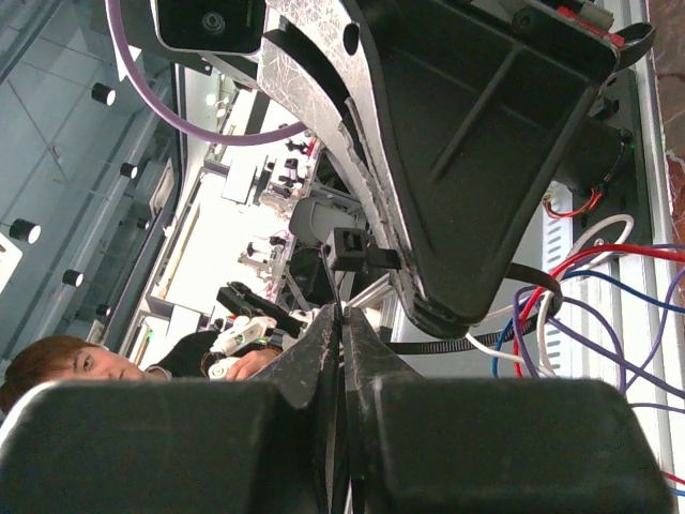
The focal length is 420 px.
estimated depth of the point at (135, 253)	447cm
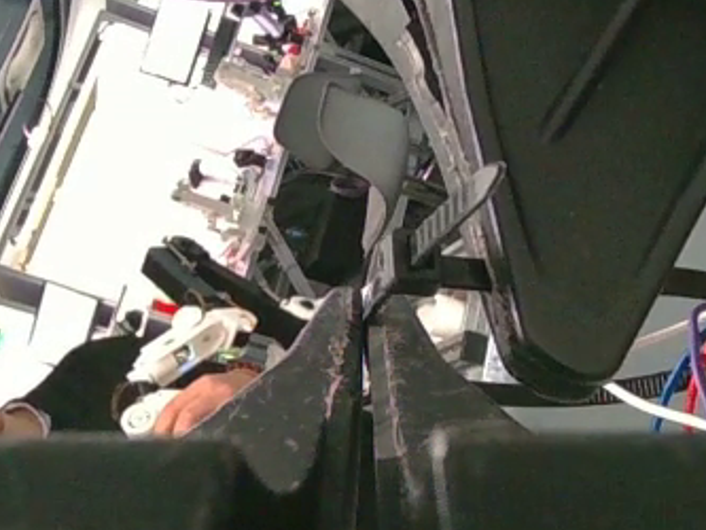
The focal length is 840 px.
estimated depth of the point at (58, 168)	352cm
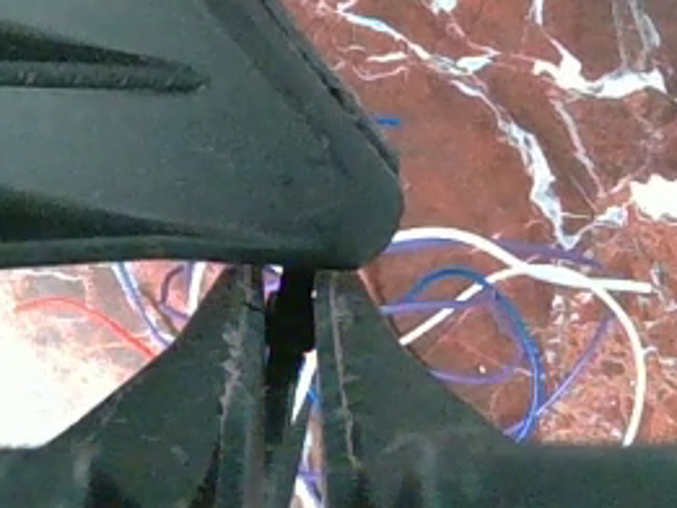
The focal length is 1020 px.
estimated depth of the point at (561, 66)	33cm
